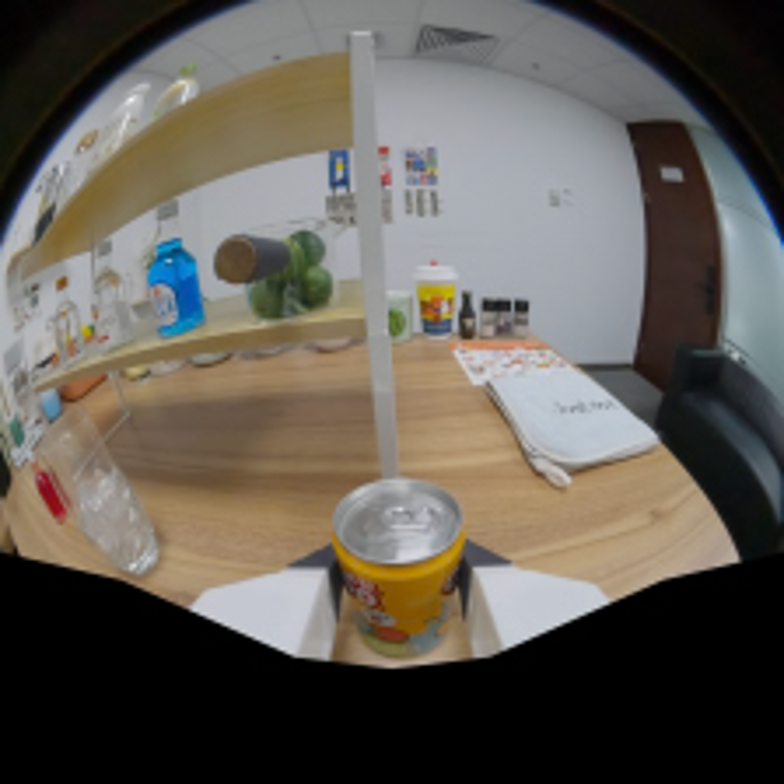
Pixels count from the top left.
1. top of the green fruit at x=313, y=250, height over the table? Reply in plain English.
Measured up from the table, the highest point of the green fruit at x=313, y=250 is at 8 inches.
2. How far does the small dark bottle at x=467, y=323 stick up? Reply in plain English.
As it sits, the small dark bottle at x=467, y=323 is 4 inches tall.
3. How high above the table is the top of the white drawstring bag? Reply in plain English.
The top of the white drawstring bag is 1 inch above the table.
